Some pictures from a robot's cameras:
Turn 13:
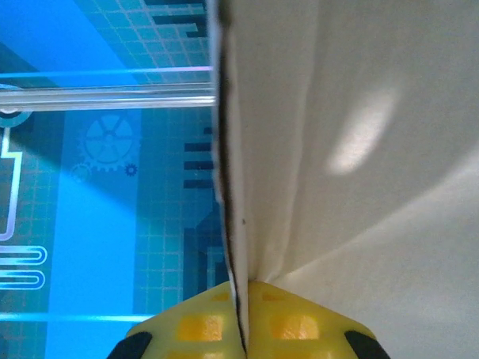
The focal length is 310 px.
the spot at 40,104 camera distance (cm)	74.3
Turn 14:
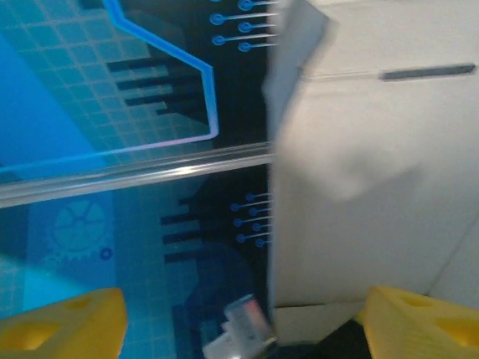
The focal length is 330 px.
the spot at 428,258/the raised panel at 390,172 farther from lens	spot at 428,258
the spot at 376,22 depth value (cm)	12.3
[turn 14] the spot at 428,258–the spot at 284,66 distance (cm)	18.5
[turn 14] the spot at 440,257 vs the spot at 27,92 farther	spot at 27,92
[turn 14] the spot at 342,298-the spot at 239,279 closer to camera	spot at 342,298
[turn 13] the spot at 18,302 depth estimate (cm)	68.4
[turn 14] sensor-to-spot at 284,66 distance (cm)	12.1
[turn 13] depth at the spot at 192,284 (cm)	66.8
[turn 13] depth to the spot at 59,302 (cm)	67.8
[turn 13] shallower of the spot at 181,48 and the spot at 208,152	spot at 181,48
